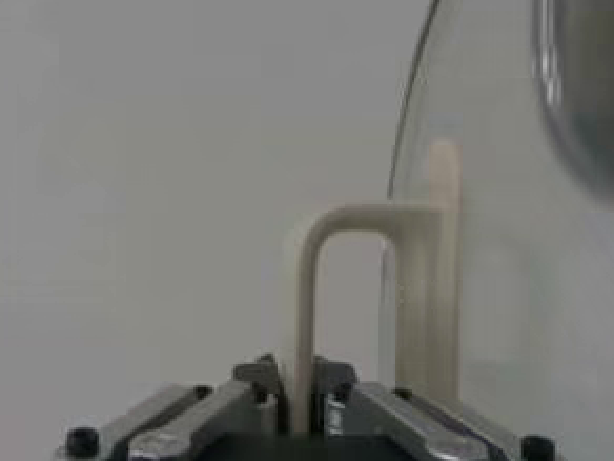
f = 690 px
What's the length of the vector from the point at column 242, row 146 to the point at column 341, row 190 in cm?
About 8.6 cm
Distance between the point at column 93, row 142 and the point at column 80, row 346 please
I need it in cm.
About 16.4 cm
What depth would a depth sensor at the camera report for the point at column 381, row 1 in cm?
About 53.4 cm
Please determine how far apart the point at column 381, row 1 and the point at column 196, row 299 are. I need it in cm.
About 27.5 cm
Checking: how far is the point at column 196, row 299 from my camera right now in cm?
About 55.2 cm
